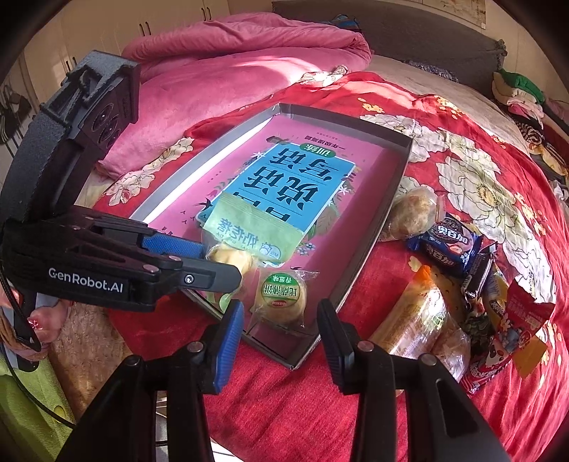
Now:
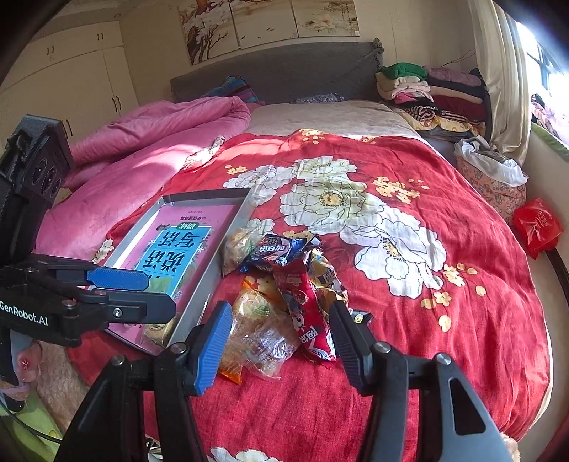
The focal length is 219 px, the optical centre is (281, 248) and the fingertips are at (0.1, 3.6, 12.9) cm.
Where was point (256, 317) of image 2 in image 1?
[432, 327]
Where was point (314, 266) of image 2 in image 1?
[498, 284]
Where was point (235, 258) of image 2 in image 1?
[410, 228]
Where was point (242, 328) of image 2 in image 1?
[419, 343]
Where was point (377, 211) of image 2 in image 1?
[528, 238]
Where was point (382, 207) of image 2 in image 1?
[530, 234]
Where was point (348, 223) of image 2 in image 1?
[508, 236]
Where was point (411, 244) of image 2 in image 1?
[542, 288]
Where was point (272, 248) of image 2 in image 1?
[453, 235]
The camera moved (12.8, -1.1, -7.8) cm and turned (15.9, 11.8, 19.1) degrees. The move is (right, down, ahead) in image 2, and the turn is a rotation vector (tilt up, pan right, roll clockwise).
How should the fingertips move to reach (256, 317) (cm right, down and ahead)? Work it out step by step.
Same point in image 1: (432, 327)
Lens distortion: too large to triangulate
Depth by eye ≈ 20.7 cm
Right of the camera ≈ -2.5 cm
Down from the camera ≈ 6.7 cm
Offset = (right, down, depth) − fingertips = (-2.5, 6.7, 20.7) − (0.1, 3.6, 12.9) = (-2.6, 3.1, 7.8) cm
Would closing now pinch that exact spot? no
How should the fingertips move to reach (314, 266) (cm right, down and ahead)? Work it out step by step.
Same point in image 1: (498, 284)
Lens distortion: too large to triangulate
Depth by eye ≈ 22.0 cm
Right of the camera = (x − centre x) × depth ÷ focal length = (314 − 281) × 22.0 ÷ 219 = 3.3 cm
Down from the camera = (y − centre y) × depth ÷ focal length = (266 − 248) × 22.0 ÷ 219 = 1.8 cm
Offset = (right, down, depth) − fingertips = (3.3, 1.8, 22.0) − (0.1, 3.6, 12.9) = (3.2, -1.8, 9.1) cm
Would closing now pinch that exact spot? no
